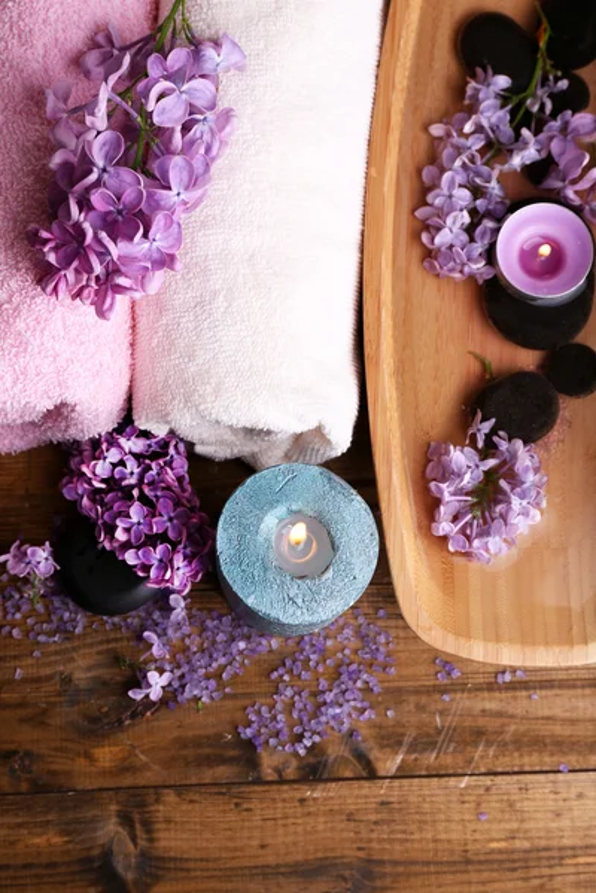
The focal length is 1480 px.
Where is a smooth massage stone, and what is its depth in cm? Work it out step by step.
Location: (99, 573)
Opposite edges: (60, 538), (136, 609)
Size in the image = √((136 - 60)² + (609 - 538)²) = 104 px
Physical size ≈ 4.8 cm
Distance from the camera = focal length × physical size / size in the image = 1480 × 4.8 / 104 = 68.3 cm
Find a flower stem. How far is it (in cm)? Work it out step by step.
Location: (140, 140)
Opposite edges: (136, 170), (143, 106)
Size in the image = √((143 - 136)² + (170 - 106)²) = 64 px
Physical size ≈ 2.5 cm
Distance from the camera = focal length × physical size / size in the image = 1480 × 2.5 / 64 = 57.8 cm
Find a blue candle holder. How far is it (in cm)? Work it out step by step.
Location: (258, 551)
Opposite edges: (265, 631), (321, 468)
Size in the image = √((321 - 265)² + (631 - 468)²) = 172 px
Physical size ≈ 7.6 cm
Distance from the camera = focal length × physical size / size in the image = 1480 × 7.6 / 172 = 65.4 cm
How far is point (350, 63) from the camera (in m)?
0.634
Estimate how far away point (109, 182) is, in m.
0.565
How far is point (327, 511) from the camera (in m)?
0.658
